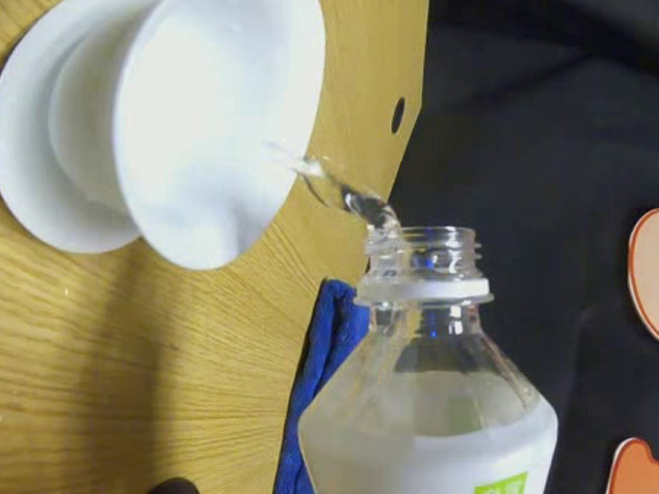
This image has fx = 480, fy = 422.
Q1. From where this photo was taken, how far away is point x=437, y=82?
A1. 68.1 centimeters

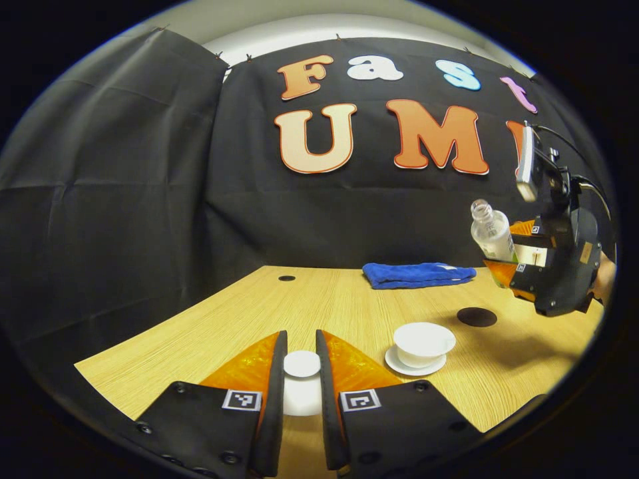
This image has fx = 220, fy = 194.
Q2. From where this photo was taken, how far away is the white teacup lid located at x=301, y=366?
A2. 10.1 centimeters

